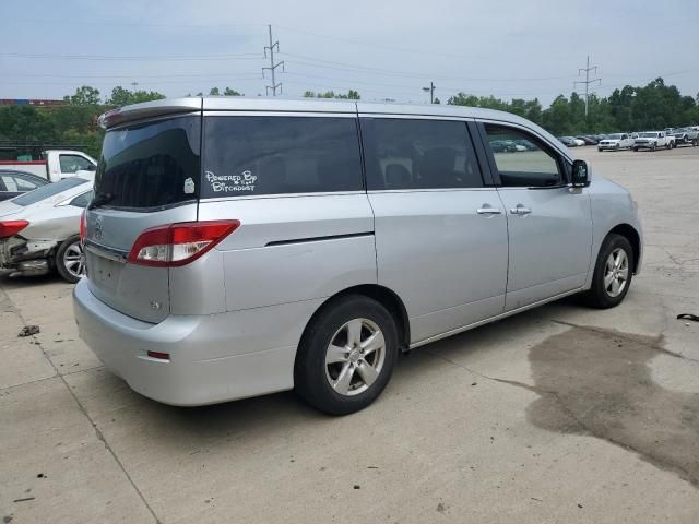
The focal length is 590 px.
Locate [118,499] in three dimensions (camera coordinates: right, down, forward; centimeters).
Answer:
(-112, 115, 284)

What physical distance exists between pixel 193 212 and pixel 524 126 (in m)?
3.06

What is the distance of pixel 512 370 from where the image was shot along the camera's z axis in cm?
425

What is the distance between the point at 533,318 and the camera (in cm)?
546

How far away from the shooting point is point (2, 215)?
288 inches

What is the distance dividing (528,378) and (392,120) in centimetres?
202

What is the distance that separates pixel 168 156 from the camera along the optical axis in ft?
10.3

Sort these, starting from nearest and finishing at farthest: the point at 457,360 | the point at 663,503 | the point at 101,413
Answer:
the point at 663,503
the point at 101,413
the point at 457,360

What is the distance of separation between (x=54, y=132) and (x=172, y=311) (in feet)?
162

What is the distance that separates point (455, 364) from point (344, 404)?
121cm

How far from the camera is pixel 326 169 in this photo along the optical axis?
11.4 ft

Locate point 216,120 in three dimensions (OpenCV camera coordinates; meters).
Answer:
(-0.70, -0.75, 3.10)

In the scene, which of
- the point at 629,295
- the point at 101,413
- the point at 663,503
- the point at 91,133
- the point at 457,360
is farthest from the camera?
the point at 91,133

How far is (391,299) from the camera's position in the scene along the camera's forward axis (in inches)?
149

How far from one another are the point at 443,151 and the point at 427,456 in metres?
2.10

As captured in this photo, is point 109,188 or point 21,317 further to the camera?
point 21,317

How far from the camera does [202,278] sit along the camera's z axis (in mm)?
2908

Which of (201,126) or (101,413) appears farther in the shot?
(101,413)

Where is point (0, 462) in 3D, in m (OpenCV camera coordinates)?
(-1.91, 1.10, 3.21)

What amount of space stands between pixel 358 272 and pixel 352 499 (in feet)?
4.10

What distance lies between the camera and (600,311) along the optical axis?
559cm

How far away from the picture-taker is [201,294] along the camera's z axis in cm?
291
